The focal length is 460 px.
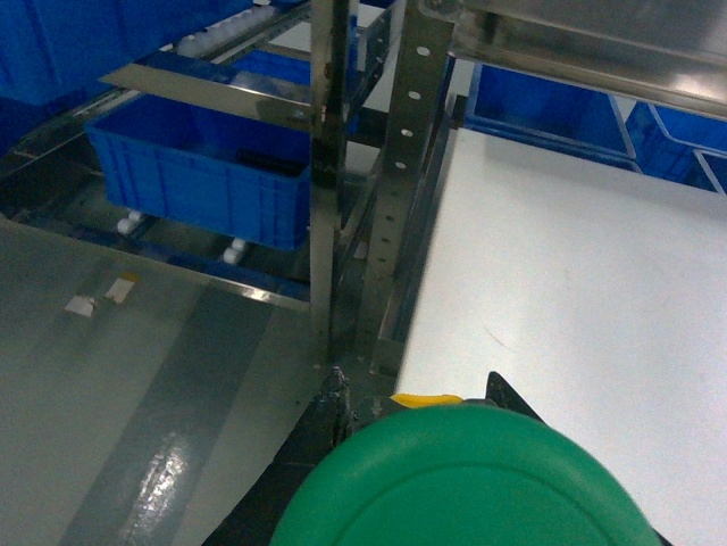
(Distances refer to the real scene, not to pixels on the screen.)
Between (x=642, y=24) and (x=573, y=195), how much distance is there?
0.441 ft

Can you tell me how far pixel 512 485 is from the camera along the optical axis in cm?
6.1

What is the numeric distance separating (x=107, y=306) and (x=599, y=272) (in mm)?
1119

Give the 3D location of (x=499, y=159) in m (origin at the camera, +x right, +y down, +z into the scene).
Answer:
(0.112, -0.107, 0.400)

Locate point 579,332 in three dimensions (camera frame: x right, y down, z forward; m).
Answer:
(0.142, 0.035, 0.309)

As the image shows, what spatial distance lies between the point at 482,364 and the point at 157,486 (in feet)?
2.711

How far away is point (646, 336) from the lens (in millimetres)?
314

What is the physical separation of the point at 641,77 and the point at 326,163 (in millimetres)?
365

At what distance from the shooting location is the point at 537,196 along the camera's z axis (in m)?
0.380

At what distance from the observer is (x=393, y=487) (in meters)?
0.062

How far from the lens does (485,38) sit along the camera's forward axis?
328 mm

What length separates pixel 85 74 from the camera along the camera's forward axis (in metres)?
0.431

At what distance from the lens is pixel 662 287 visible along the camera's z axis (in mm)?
341

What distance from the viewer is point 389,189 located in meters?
0.639

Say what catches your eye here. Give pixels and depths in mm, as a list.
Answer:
- white table (567, 250): 349 mm
- green button (471, 485): 61 mm

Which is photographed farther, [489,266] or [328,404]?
[489,266]

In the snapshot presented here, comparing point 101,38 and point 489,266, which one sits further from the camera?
point 101,38
